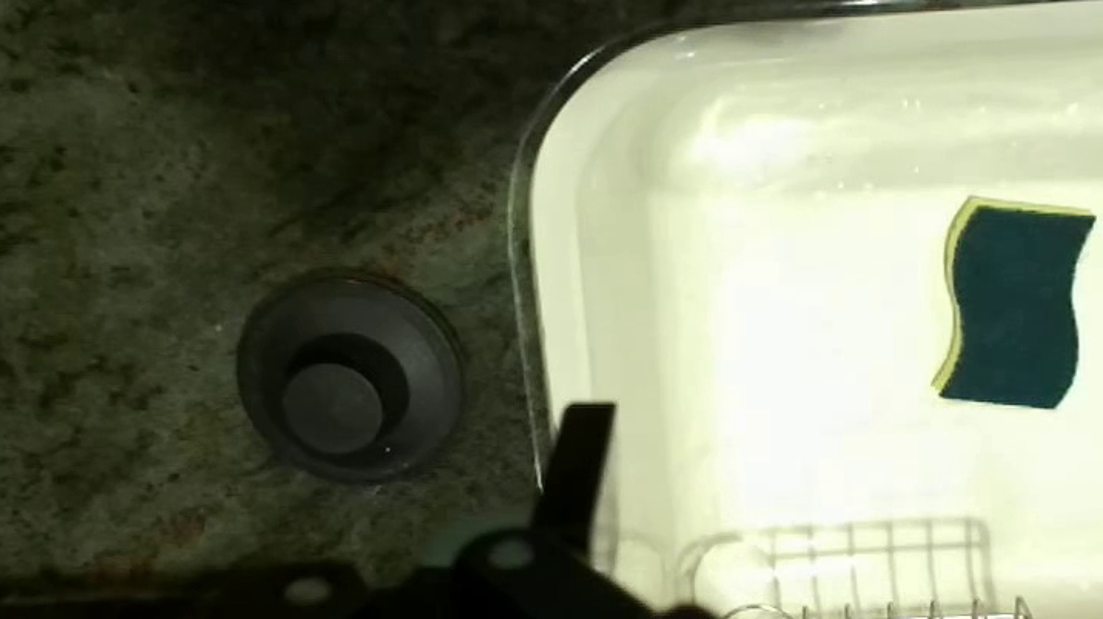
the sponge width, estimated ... 70 mm
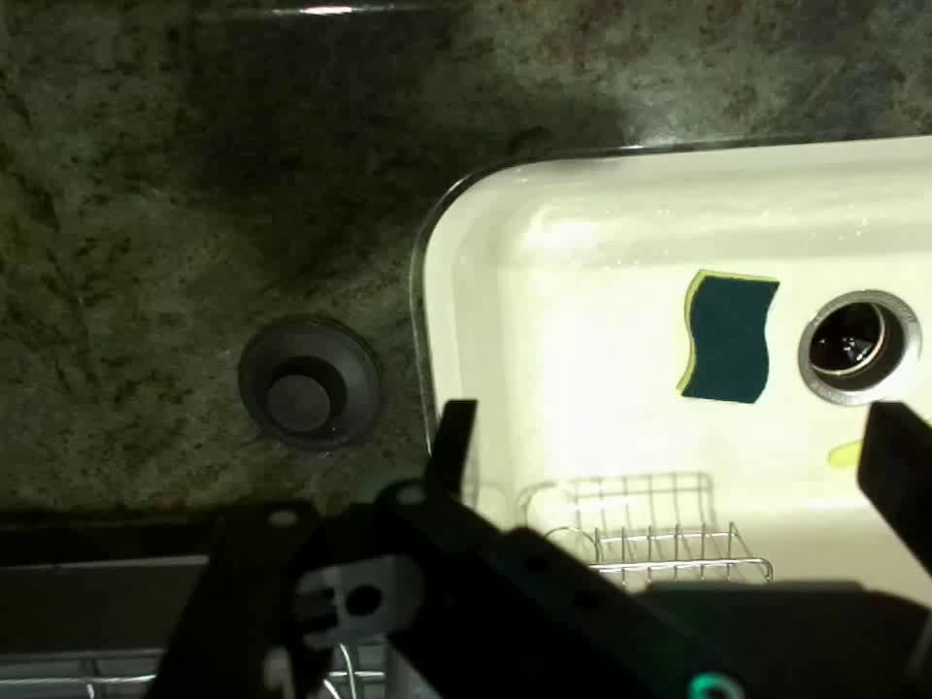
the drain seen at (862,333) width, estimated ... 105 mm
